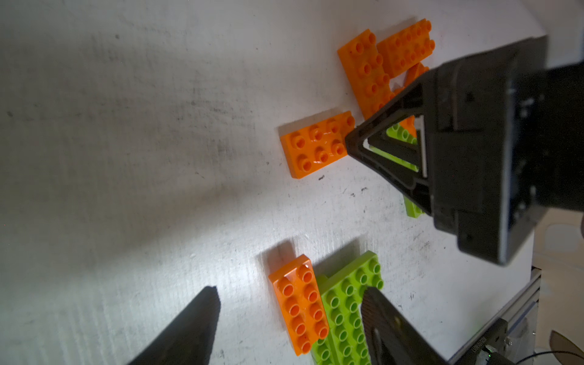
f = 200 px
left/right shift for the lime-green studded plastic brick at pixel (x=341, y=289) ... Right: 0.04 meters.
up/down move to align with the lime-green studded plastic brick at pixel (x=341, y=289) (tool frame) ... Down: 0.06 meters.
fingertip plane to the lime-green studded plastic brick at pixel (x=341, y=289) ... 0.05 meters.
